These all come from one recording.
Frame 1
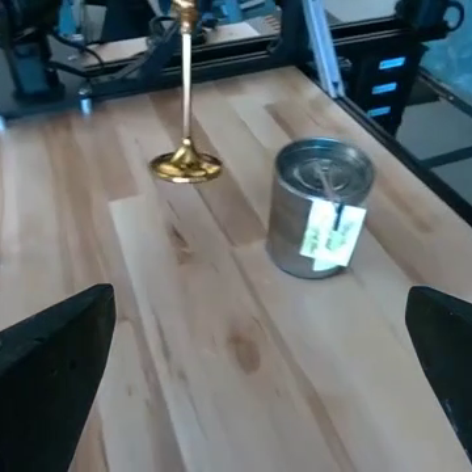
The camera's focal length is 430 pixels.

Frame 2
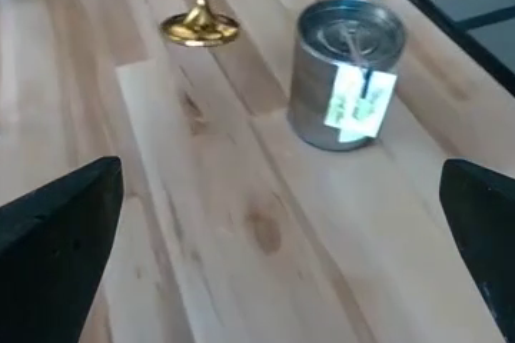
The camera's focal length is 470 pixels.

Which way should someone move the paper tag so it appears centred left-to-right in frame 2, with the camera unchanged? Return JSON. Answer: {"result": "left"}
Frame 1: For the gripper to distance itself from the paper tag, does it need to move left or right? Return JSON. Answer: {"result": "left"}
